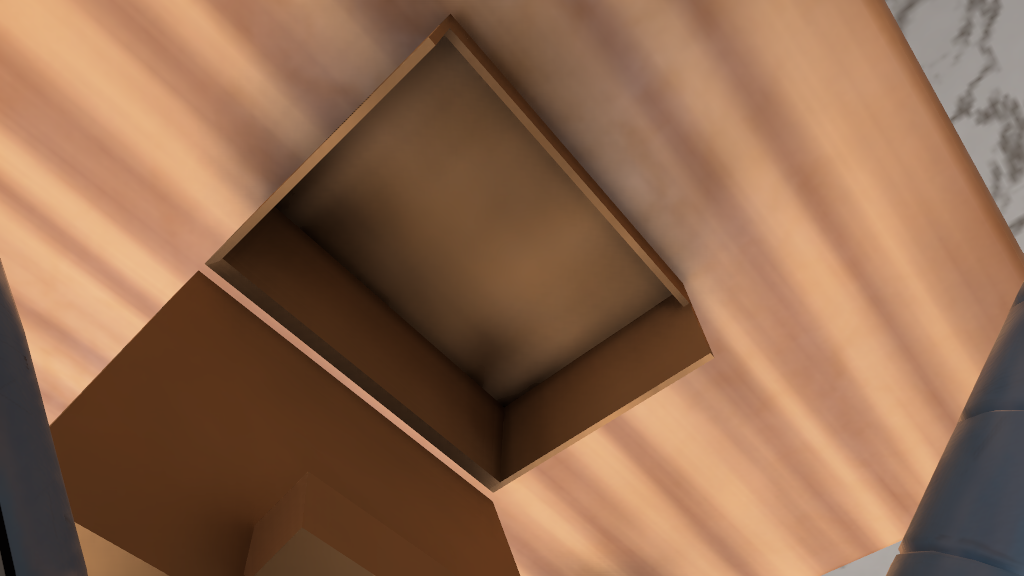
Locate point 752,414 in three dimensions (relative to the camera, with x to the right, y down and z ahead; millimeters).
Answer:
(131, 69, 340)

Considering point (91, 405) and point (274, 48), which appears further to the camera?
point (274, 48)

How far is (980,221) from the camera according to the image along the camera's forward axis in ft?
0.920

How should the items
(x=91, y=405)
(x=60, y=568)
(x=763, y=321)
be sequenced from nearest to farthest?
1. (x=60, y=568)
2. (x=91, y=405)
3. (x=763, y=321)

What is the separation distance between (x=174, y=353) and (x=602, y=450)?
0.248 metres

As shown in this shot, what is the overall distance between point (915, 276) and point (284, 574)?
11.78 inches

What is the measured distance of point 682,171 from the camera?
0.272 metres

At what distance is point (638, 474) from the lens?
366 mm

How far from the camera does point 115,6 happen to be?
0.245 meters

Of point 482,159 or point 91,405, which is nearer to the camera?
point 91,405

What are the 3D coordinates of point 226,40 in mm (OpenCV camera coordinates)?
(-115, -99, 250)

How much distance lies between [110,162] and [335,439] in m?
0.175

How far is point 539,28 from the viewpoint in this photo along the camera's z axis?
245mm

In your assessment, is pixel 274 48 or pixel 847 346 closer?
pixel 274 48

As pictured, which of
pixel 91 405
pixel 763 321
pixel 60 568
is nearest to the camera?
pixel 60 568

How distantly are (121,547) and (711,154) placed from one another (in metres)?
0.245

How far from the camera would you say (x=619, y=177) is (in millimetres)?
275

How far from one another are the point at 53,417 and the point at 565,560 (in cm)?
31.9

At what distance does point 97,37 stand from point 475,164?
0.524ft

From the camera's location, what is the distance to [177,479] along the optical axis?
0.131 m

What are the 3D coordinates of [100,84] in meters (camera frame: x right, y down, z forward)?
(-0.172, -0.085, 0.260)

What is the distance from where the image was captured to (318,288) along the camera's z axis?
26.7cm

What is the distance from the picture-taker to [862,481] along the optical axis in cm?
36.4
